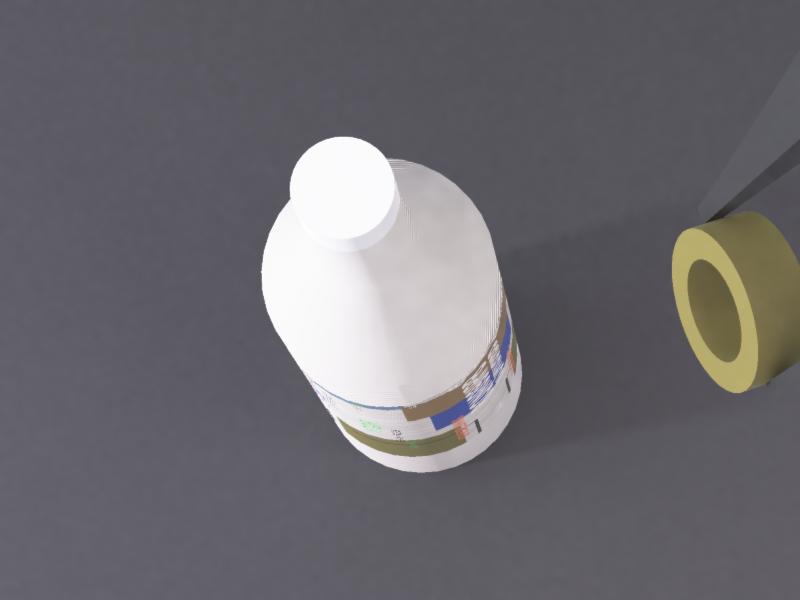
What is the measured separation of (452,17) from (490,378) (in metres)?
0.195

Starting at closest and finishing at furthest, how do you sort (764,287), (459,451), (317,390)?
(764,287) → (317,390) → (459,451)

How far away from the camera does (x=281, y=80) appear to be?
3.905ft

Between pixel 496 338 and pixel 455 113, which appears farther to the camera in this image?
pixel 455 113

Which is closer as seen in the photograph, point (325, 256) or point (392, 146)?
point (325, 256)

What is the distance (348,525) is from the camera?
1153 millimetres

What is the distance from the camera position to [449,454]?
112.4cm

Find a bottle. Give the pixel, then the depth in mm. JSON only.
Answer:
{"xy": [393, 306], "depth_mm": 938}

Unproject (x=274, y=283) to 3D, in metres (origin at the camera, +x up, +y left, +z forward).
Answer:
(0.005, 0.040, 0.970)

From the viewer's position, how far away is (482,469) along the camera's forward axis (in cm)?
115.3

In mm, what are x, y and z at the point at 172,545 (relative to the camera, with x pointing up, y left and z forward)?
(-93, 87, 1157)

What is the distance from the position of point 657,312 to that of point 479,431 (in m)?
0.094

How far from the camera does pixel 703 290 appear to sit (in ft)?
3.006

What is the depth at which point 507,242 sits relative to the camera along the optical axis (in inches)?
46.05

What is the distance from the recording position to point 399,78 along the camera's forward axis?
1.186m

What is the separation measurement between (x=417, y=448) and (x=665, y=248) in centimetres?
13.8

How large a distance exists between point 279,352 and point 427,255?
24.1 cm

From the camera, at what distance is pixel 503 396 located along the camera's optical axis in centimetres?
110.5
